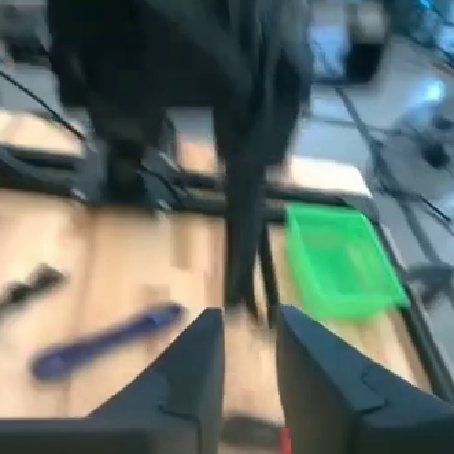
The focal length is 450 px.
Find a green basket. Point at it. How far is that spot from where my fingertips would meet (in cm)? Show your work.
Where the fingertips would meet: pixel (253, 326), depth ≈ 10.9 cm
Green basket: pixel (346, 280), depth ≈ 58.7 cm
Ahead = object depth - fingertip depth = 58.7 - 10.9 = 47.8 cm
Right of the fingertips ≈ 16.8 cm
Down from the fingertips ≈ 2.1 cm
Distance = √(ahead² + right² + down²) = √(47.8² + 16.8² + 2.1²) = 50.7 cm
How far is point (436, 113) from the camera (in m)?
2.056
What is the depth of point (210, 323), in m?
0.094
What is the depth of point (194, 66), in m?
0.103
